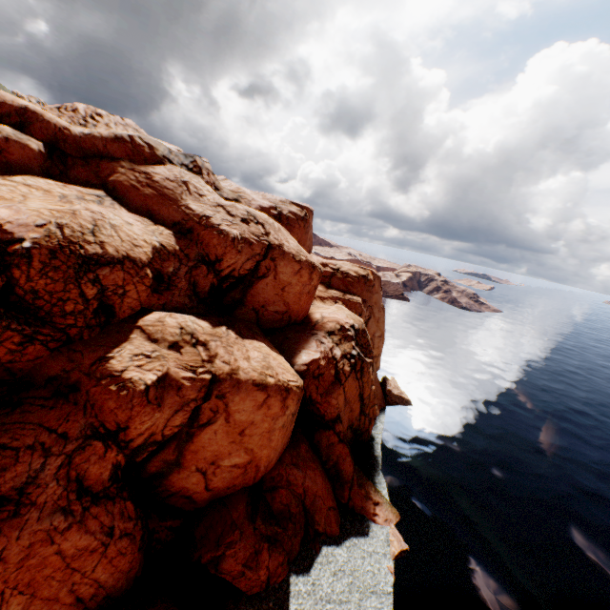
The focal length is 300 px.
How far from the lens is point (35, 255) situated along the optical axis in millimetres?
16984

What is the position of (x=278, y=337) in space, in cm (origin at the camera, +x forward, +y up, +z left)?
(3384, -365, 291)

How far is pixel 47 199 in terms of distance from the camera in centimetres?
2158

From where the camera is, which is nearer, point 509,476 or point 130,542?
point 130,542

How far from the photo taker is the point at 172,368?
20.2 m

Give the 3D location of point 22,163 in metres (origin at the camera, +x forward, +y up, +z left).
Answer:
(23.97, 11.12, 22.21)

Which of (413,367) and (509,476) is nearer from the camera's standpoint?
(509,476)

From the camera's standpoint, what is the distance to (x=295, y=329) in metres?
35.9

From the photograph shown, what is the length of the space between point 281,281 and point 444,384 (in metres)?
45.0

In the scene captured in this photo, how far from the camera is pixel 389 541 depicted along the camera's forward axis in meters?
28.2

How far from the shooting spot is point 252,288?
32875 millimetres

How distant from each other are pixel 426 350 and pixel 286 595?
2584 inches

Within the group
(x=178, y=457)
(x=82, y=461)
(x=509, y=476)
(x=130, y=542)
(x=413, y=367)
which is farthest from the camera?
(x=413, y=367)

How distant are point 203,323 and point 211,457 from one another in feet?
32.9

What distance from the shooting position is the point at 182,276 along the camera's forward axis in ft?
87.4

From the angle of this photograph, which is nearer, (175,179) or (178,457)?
(178,457)

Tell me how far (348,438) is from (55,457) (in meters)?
28.5

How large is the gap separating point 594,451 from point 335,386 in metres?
48.3

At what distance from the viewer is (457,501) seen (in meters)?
34.2

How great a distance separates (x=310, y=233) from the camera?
46125mm

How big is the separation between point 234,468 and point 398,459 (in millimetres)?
23946

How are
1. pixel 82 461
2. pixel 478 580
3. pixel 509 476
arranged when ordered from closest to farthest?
pixel 82 461 < pixel 478 580 < pixel 509 476

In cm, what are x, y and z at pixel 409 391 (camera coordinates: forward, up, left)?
(5600, -1584, -1916)
